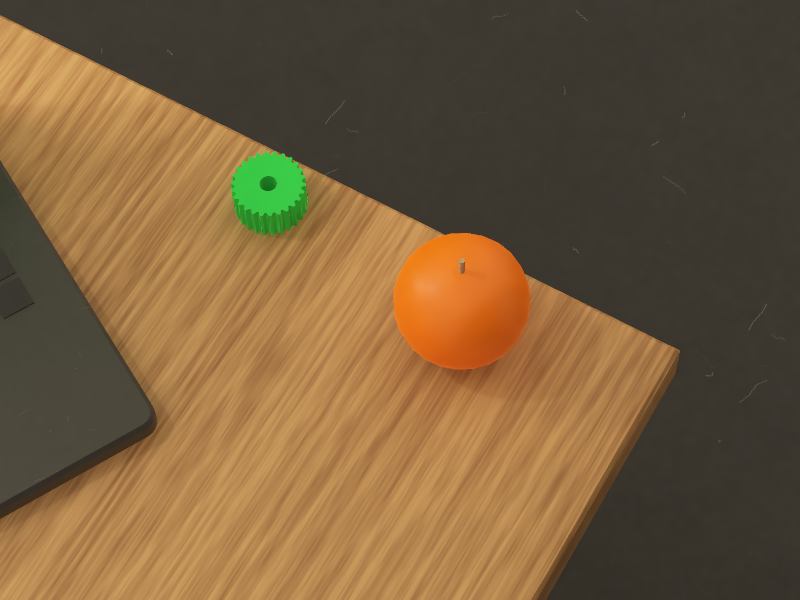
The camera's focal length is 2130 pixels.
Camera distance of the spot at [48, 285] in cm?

100 cm.

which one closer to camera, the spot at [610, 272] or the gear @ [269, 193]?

The gear @ [269, 193].

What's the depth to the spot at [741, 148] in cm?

180 cm.

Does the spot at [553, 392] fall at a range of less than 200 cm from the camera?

Yes.

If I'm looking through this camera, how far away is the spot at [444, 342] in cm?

95 cm.

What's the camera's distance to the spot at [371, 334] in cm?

100 cm.

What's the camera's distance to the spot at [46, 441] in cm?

97 cm.

